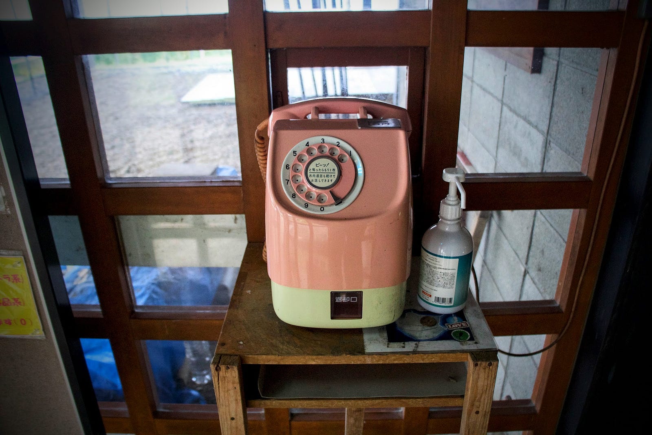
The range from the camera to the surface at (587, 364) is one hundred forty-nine centimetres.
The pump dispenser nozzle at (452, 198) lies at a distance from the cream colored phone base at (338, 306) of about twenty-four centimetres.
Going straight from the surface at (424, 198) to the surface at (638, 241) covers forty centimetres.
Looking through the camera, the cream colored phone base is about one hundred seven centimetres away.
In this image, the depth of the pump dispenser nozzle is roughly one hundred nine centimetres.
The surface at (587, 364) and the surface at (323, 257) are seventy-six centimetres apart.
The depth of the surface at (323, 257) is one hundred three centimetres.
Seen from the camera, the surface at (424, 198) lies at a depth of one hundred thirty-five centimetres.
